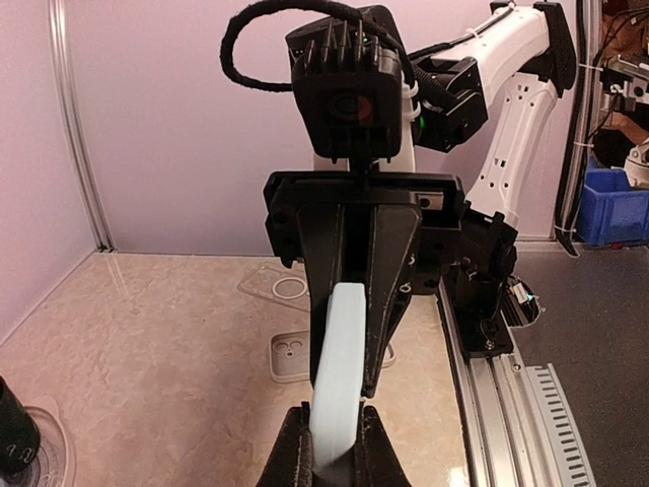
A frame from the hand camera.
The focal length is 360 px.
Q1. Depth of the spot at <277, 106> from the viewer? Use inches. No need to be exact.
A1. It's roughly 23 in from the lens.

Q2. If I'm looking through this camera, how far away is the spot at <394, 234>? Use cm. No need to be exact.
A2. About 15 cm from the camera.

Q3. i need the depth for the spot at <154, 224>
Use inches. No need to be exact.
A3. 29 in from the camera.

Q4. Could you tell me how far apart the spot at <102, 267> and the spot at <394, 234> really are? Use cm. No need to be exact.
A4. ~69 cm

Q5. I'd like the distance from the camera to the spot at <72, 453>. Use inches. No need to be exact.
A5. I'd say 11 in.

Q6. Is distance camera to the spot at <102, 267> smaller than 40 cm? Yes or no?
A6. no

